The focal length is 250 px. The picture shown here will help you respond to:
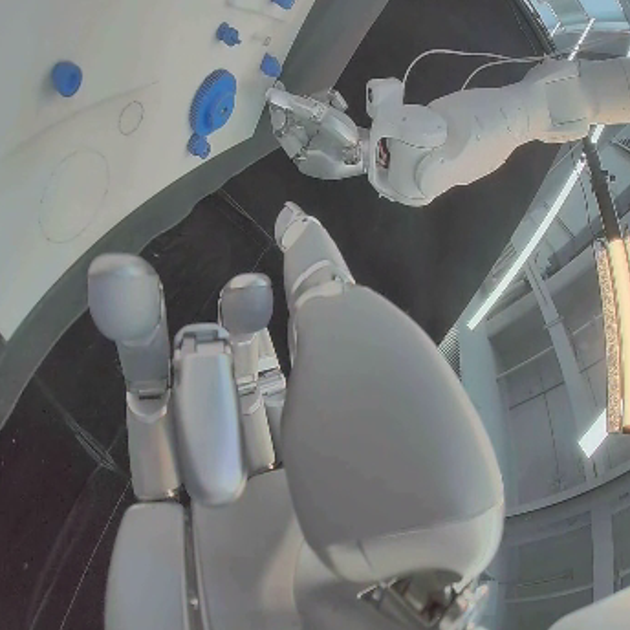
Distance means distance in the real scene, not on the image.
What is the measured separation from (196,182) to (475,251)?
4.187ft

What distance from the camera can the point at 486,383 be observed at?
200.6 cm

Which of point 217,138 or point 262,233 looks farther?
point 262,233

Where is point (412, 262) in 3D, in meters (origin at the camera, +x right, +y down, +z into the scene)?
(0.478, -0.206, 1.144)

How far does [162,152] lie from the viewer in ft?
0.636

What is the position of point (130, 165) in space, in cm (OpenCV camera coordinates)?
(-15.7, -10.2, 16.3)

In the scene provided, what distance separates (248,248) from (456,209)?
0.954 metres

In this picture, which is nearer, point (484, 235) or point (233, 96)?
point (233, 96)

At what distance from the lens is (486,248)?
108.8cm

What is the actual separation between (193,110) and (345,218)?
938mm

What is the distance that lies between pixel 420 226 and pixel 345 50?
0.761 m

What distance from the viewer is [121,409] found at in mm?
528

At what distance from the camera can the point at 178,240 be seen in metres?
0.650

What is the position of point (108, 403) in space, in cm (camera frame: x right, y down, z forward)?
(-55.3, 18.9, 51.2)

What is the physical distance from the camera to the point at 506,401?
84.69 inches

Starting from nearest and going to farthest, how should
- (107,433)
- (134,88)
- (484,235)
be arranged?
(134,88)
(107,433)
(484,235)

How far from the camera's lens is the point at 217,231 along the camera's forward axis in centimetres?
74.3

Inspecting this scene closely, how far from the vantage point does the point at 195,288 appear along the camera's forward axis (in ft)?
2.291

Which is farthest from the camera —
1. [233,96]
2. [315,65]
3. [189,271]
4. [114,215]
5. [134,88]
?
[189,271]

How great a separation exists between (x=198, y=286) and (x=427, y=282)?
3.436 feet

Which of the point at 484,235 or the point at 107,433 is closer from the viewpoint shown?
the point at 107,433

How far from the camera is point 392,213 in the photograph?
3.462 feet

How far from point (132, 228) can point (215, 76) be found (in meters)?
0.151
